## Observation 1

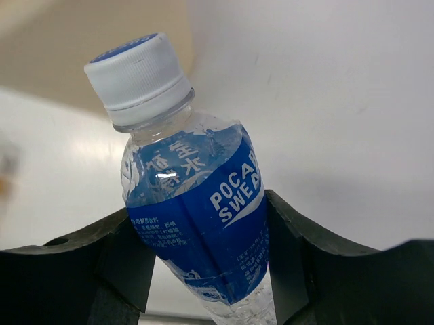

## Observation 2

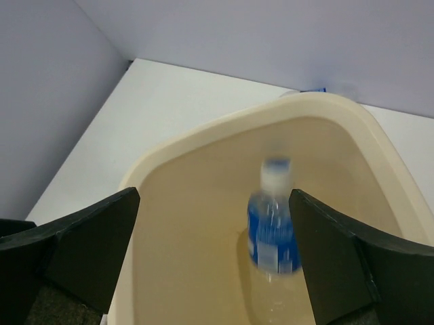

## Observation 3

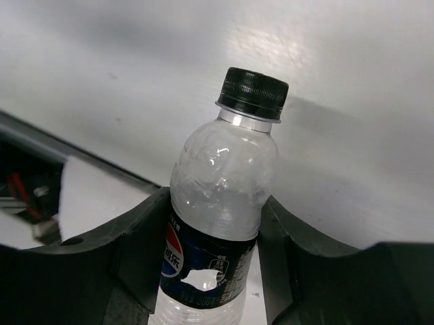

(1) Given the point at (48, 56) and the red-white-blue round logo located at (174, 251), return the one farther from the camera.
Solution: point at (48, 56)
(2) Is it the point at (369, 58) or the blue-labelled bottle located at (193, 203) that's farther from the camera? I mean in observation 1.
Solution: point at (369, 58)
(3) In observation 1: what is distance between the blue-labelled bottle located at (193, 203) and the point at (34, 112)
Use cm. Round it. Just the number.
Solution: 46
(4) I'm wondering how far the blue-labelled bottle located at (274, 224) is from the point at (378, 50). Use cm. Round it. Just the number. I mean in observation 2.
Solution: 28
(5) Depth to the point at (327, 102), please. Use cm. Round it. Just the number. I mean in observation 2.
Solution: 18
